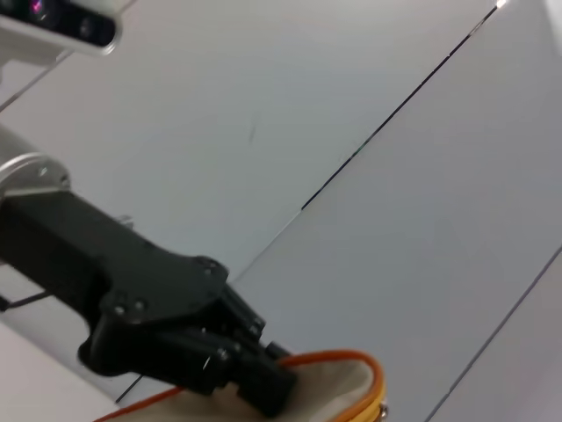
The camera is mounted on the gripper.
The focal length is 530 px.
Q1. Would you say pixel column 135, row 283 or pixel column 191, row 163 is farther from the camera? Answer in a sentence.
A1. Of pixel column 135, row 283 and pixel column 191, row 163, the more distant from the viewpoint is pixel column 191, row 163.

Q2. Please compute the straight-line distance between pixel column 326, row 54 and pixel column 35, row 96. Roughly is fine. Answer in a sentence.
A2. The vector from pixel column 326, row 54 to pixel column 35, row 96 has a length of 42 centimetres.

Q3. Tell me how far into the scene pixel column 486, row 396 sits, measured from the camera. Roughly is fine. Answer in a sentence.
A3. Pixel column 486, row 396 sits 54 centimetres from the camera.

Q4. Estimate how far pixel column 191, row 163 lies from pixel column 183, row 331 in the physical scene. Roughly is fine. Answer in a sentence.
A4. The direct distance between pixel column 183, row 331 and pixel column 191, row 163 works out to 57 centimetres.

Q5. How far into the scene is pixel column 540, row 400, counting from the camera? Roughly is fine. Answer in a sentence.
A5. In camera coordinates, pixel column 540, row 400 has a depth of 51 centimetres.

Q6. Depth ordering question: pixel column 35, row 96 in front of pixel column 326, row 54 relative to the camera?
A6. yes

